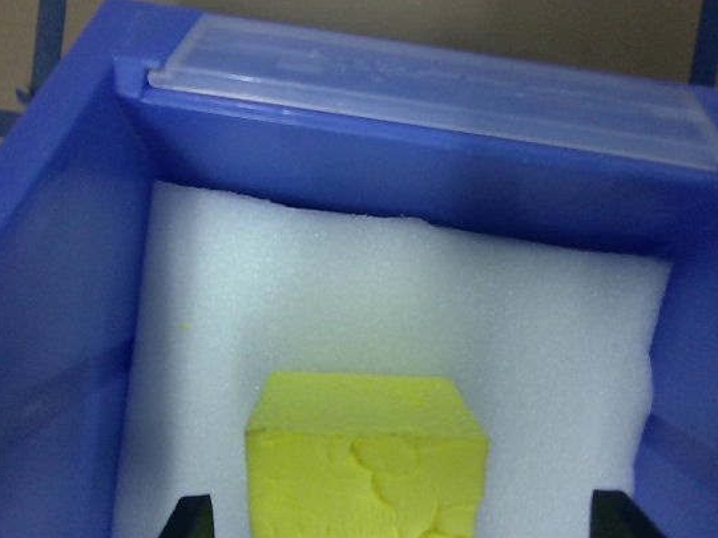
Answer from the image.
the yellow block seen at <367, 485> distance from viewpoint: 14.2 cm
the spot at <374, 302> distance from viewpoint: 20.1 cm
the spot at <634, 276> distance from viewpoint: 20.1 cm
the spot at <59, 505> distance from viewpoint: 16.5 cm
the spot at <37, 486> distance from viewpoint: 15.2 cm
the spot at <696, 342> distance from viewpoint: 18.6 cm
